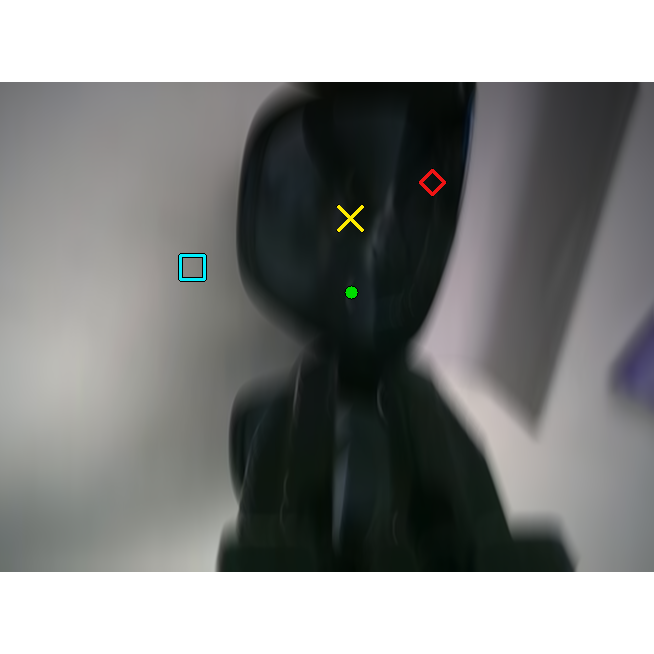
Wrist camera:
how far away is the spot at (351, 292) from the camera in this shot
That's 12.2 cm.
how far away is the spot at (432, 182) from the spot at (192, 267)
Around 10.1 cm, point to point.
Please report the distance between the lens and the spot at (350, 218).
11.5 cm, roughly.
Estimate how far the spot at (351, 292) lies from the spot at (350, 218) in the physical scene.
1.8 cm or so.
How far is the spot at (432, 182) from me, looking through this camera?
About 10.7 cm.
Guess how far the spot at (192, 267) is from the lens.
It's 17.6 cm away.
